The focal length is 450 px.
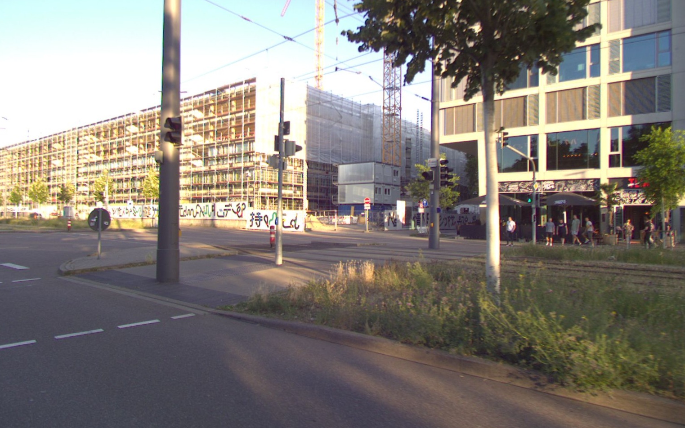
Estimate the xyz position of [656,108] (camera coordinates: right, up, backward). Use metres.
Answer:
(21.95, 7.23, -32.88)

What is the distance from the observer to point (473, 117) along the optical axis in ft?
133

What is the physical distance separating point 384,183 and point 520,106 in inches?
1076

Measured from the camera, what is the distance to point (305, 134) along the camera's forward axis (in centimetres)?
6985

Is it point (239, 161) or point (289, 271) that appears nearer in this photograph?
point (289, 271)

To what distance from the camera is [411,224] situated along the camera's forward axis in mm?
50714

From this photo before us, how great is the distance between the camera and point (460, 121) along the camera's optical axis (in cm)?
4109

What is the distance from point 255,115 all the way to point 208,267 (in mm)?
53646

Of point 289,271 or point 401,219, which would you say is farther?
point 401,219

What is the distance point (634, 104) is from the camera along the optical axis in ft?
111

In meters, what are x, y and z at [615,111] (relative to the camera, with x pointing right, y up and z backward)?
(20.01, 7.37, -34.29)

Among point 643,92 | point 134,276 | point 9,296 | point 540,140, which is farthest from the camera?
point 540,140

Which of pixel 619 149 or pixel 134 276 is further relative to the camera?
pixel 619 149

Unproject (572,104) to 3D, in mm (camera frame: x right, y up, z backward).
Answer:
(17832, 8347, -36035)

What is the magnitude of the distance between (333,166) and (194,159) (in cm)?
2351

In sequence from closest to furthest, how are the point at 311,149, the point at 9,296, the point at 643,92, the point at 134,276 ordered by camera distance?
the point at 9,296 → the point at 134,276 → the point at 643,92 → the point at 311,149

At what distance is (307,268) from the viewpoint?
34.4ft

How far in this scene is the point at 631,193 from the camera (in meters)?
33.8

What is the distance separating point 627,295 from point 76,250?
16.4m

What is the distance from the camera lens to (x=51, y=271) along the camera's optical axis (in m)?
10.2

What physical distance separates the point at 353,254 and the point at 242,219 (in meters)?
36.0

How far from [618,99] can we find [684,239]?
10539 mm

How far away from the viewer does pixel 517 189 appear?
38.4m
